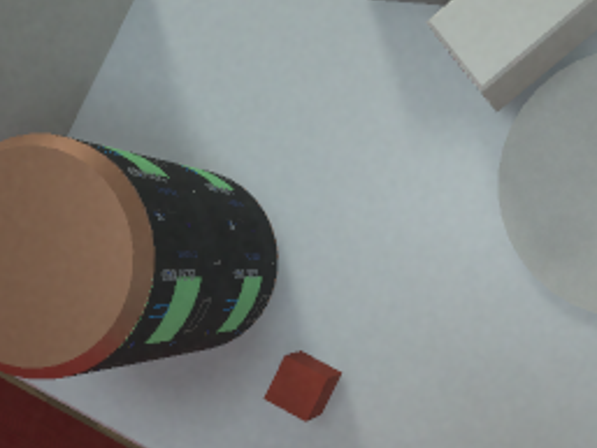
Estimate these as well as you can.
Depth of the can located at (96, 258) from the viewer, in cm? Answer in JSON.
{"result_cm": 28.2}
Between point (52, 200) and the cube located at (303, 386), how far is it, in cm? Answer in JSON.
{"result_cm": 12.1}
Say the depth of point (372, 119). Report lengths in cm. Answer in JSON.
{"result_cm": 37.0}
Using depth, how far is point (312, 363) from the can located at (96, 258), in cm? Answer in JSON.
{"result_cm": 11.2}
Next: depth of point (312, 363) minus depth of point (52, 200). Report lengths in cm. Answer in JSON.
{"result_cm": 7.6}
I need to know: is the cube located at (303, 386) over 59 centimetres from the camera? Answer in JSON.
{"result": false}
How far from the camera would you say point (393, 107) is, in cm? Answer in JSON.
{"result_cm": 36.7}
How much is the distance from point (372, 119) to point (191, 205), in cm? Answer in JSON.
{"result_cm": 9.2}
